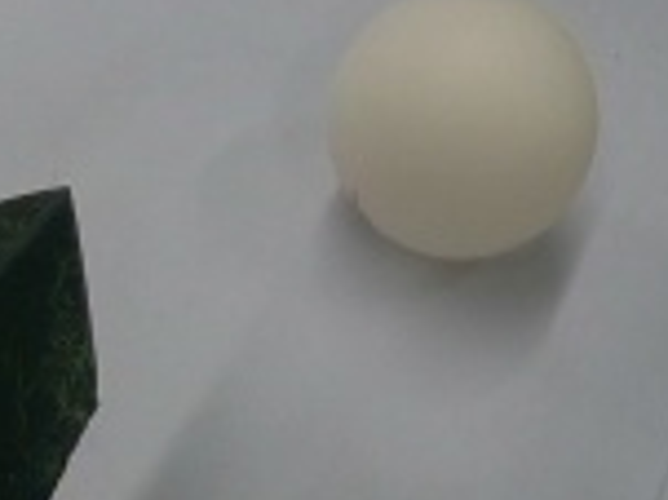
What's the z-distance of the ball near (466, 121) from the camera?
Seen from the camera, the ball near (466, 121) lies at a depth of 12.7 cm.
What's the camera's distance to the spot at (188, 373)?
Seen from the camera, the spot at (188, 373) lies at a depth of 13.8 cm.
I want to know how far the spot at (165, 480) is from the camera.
The distance from the camera to the spot at (165, 480) comes out to 12.8 cm.
